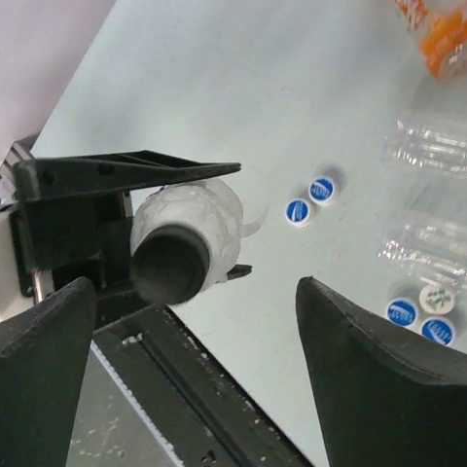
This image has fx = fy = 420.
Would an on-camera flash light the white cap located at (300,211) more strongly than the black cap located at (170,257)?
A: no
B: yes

A

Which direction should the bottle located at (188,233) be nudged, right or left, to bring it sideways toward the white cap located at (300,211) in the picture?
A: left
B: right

B

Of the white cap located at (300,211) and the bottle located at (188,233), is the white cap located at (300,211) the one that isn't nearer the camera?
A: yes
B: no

A

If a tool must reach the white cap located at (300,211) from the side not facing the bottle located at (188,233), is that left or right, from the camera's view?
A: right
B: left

A

